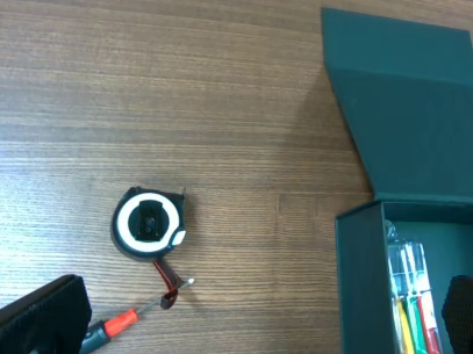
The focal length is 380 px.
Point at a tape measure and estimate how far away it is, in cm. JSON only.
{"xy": [148, 229], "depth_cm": 28.5}
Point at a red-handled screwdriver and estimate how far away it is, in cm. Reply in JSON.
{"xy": [104, 329], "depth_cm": 27.6}
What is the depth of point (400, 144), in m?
0.343
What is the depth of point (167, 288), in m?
0.308
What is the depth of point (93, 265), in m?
0.301
